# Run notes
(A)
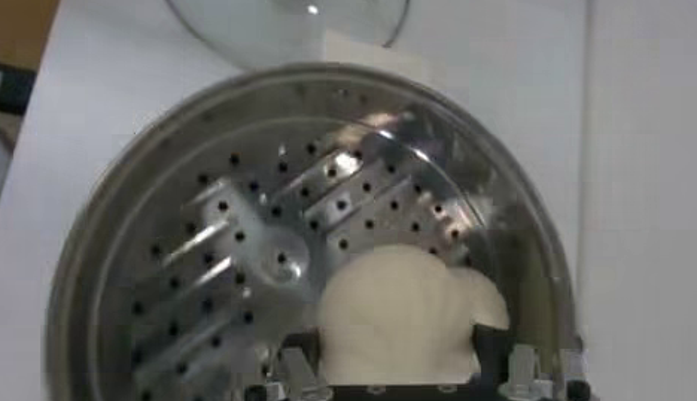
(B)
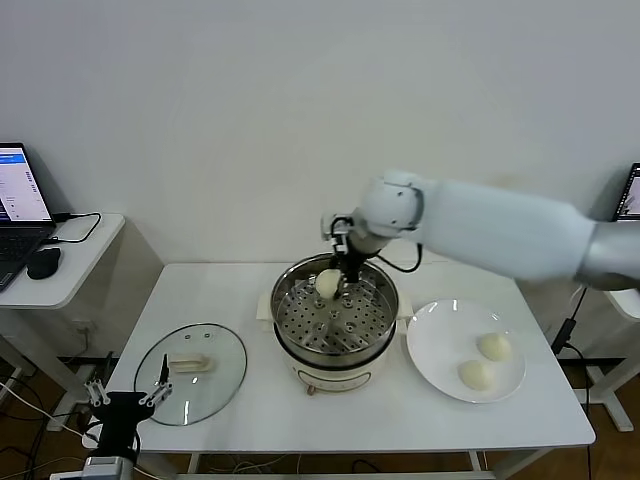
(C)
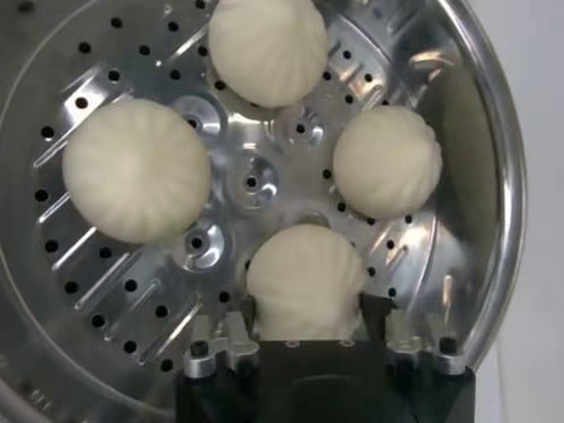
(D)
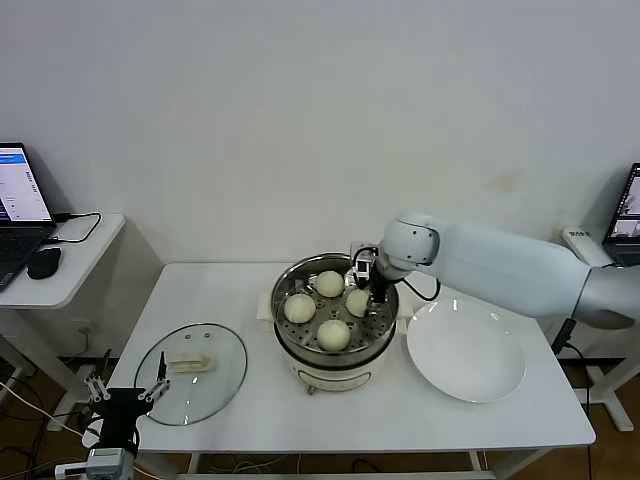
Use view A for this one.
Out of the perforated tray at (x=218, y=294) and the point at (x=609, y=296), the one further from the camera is the point at (x=609, y=296).
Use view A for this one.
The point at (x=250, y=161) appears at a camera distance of 34.4 centimetres.
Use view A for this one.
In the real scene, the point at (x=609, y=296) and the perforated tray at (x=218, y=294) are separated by 44.3 centimetres, point to point.
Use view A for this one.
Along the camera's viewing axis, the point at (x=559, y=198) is 59.2 centimetres out.
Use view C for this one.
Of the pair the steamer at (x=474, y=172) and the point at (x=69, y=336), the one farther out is the steamer at (x=474, y=172).
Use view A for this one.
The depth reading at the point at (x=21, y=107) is 113.0 centimetres.
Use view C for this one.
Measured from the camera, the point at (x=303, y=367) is 14.7 centimetres away.
